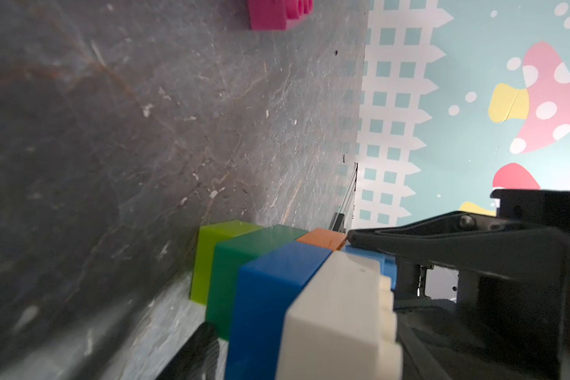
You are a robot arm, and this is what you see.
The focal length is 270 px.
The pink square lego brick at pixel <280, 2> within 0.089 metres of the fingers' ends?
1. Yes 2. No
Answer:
2
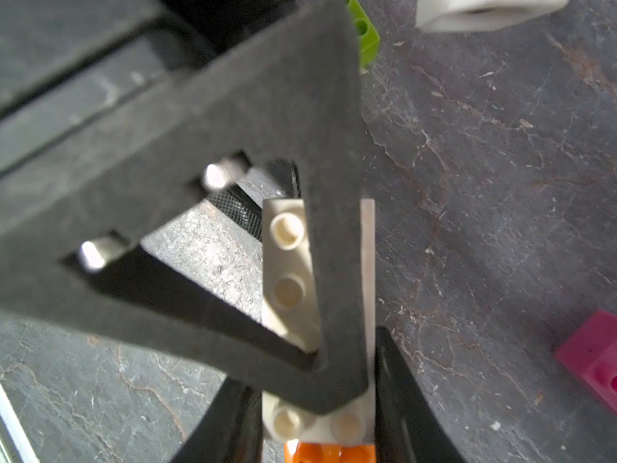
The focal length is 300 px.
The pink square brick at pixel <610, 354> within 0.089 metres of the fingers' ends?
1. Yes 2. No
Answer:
2
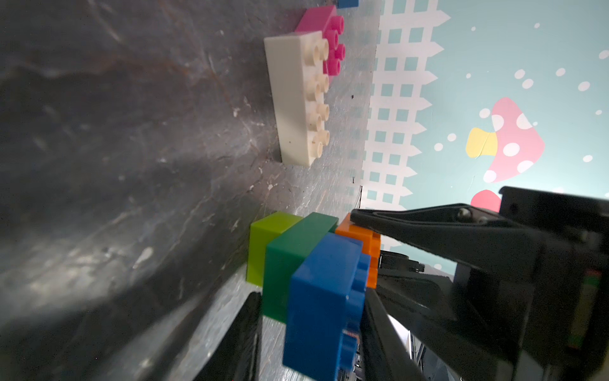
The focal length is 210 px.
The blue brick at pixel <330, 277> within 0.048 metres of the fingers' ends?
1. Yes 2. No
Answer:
1
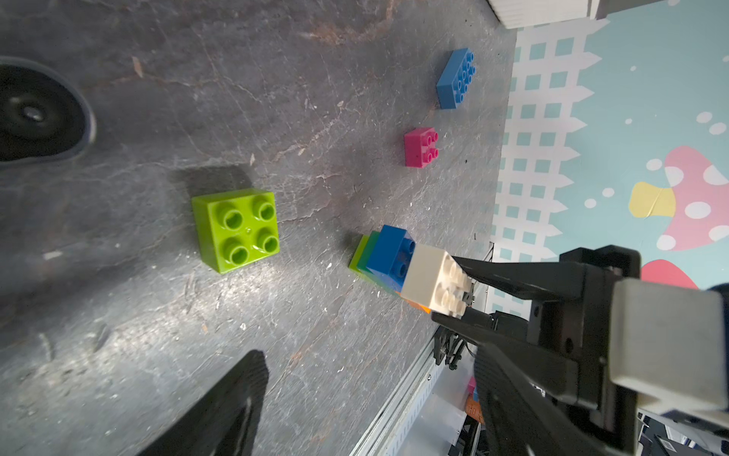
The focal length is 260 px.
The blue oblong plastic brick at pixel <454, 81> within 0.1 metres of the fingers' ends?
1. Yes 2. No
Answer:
2
